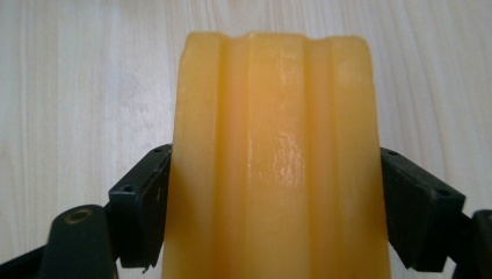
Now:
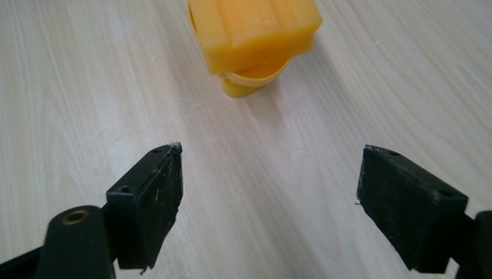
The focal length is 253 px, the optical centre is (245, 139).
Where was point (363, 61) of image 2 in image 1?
hidden
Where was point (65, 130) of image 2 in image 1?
[13, 216]
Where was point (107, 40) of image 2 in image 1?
[95, 97]
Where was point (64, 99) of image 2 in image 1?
[23, 169]
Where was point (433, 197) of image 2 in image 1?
on the gripper
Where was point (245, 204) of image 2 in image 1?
out of view
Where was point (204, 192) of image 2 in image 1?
out of view
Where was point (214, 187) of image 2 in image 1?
out of view
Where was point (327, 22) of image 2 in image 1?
hidden
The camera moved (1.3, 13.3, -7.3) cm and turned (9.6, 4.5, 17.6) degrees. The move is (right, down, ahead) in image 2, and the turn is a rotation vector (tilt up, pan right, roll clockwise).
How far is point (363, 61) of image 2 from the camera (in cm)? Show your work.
In image 1: hidden, so can't triangulate
Depth by eye ≈ 23.3 cm
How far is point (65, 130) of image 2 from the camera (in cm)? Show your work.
In image 1: (13, 216)
Lens distortion: small
Without the rotation = (13, 216) rotated by (-9.6, -4.5, -17.6) degrees = (-4, 359)
Shift in y = 359 − 130 = 229 px
Pixels from centre = 359 − 139 = 220 px
Depth = (focal length × move down − pixels from centre × move ahead) ÷ shift = (253 × 13.3 − 220 × (-7.3)) ÷ 229 = (3364.9 − (-1606)) ÷ 229 = 4970.9 ÷ 229 = 21.7 cm
